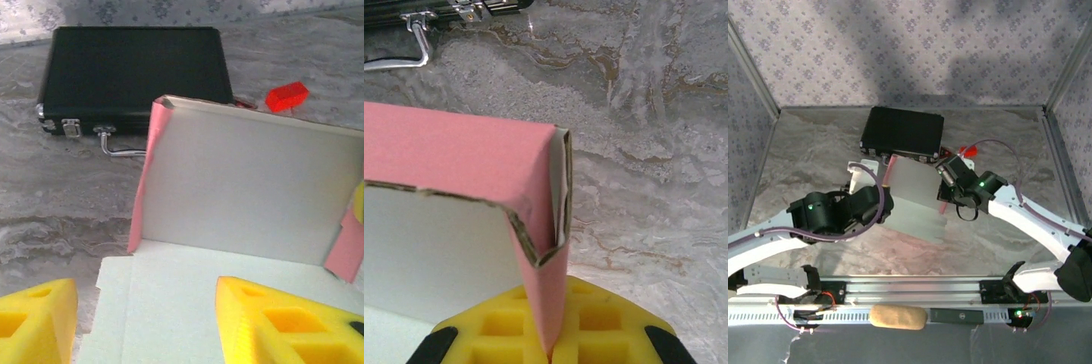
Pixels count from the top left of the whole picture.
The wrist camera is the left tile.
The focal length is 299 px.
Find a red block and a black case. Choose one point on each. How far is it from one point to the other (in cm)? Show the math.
Red block: at (286, 95), depth ~ 49.6 cm
Black case: at (133, 76), depth ~ 46.6 cm
Difference across the image ~ 25.7 cm
Depth difference = 49.6 - 46.6 = 3.0 cm
Total distance = sqrt(difference across the image**2 + depth difference**2) = sqrt(25.7**2 + 3.0**2) = 25.9 cm
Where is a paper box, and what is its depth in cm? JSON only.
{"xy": [251, 189], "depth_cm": 25.6}
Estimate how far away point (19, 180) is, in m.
0.449
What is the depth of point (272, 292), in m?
0.078
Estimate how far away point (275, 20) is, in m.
0.646
